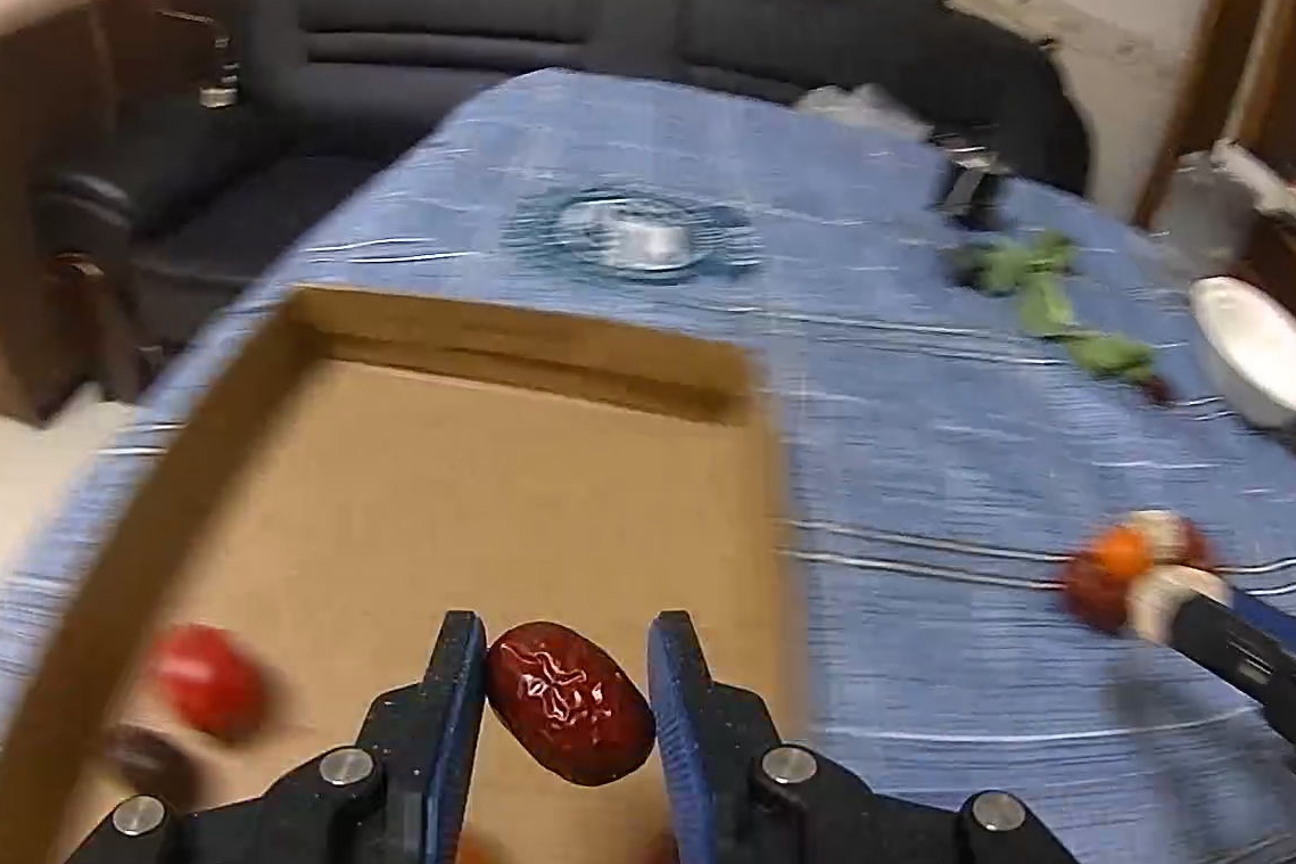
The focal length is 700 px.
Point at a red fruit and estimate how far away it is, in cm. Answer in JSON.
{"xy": [201, 671], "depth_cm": 16.8}
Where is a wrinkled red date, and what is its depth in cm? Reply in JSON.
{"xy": [568, 702], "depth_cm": 11.3}
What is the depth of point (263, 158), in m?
1.289
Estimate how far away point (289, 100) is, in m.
1.273
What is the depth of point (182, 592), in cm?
21.1
